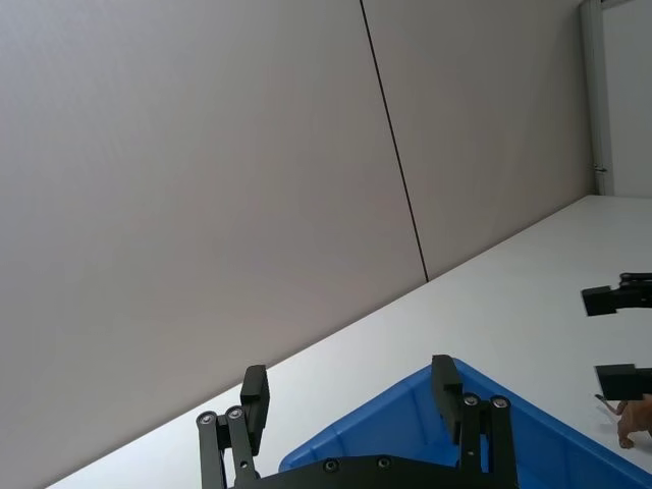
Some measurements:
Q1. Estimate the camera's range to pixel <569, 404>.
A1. Close to 36.1 cm.

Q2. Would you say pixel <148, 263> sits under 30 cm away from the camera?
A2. no

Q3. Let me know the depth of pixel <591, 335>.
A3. Maybe 43.7 cm.

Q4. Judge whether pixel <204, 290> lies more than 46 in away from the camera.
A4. no

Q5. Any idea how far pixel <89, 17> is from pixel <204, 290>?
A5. 31.2 cm or so.

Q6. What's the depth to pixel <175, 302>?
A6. About 47.1 cm.

